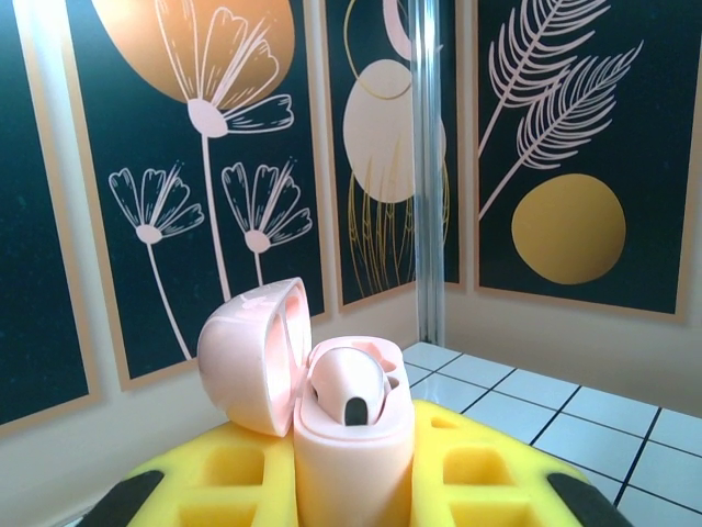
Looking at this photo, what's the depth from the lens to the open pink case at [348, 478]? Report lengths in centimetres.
The open pink case at [348, 478] lies at roughly 6.4 centimetres from the camera.
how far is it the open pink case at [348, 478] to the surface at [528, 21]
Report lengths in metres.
distance from the open pink case at [348, 478] to the surface at [528, 21] is roughly 0.800 metres
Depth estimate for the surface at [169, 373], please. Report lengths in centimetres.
Along the camera's viewing axis, the surface at [169, 373] is 53.5 centimetres out.
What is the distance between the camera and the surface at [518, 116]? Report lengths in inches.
Along the camera's viewing axis, the surface at [518, 116] is 28.5 inches out.
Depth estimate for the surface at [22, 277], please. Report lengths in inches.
The camera is separated from the surface at [22, 277] by 16.5 inches.
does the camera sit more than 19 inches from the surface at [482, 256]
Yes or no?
yes
